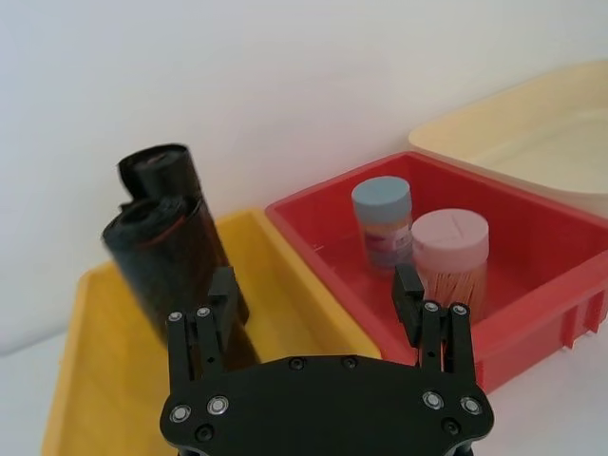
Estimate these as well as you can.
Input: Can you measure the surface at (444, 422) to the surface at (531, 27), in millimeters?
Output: Somewhere around 560 mm.
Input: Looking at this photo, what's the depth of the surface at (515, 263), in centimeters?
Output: It's about 31.8 cm away.
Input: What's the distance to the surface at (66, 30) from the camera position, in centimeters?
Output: That's 28.3 cm.
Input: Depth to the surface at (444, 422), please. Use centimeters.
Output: It's roughly 10.3 cm from the lens.
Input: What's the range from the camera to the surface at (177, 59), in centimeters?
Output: Depth: 32.4 cm.
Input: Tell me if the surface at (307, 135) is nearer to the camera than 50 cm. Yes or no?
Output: yes
